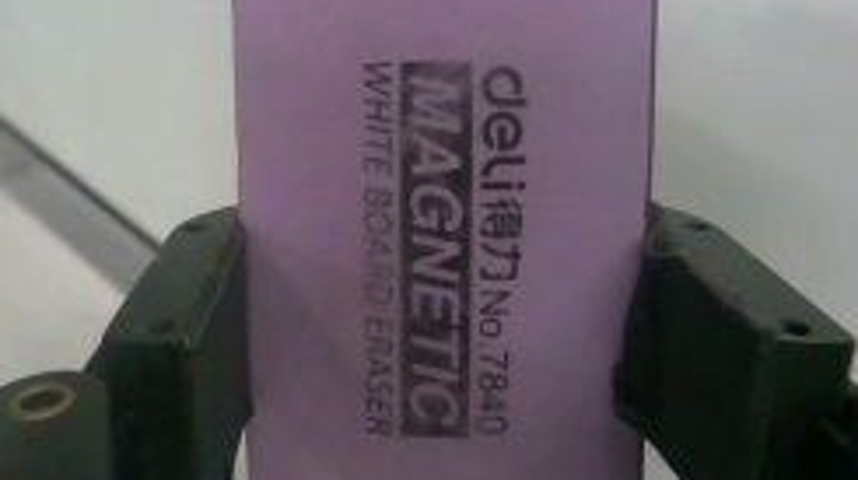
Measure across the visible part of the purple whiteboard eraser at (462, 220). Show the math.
Real span ≈ 4.8 cm
Opposite edges: (246, 220), (642, 220)
Apparent span = 642 - 246 = 396 px
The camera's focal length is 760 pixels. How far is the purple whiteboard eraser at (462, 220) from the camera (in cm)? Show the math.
Depth = focal length * real span / apparent span = 760 * 4.8 / 396 = 9.2 cm
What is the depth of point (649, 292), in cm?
8.9
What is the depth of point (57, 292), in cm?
24.1
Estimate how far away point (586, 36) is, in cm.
8.7
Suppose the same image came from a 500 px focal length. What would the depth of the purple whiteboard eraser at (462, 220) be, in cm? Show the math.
Depth = focal length * real span / apparent span = 500 * 4.8 / 396 = 6.1 cm
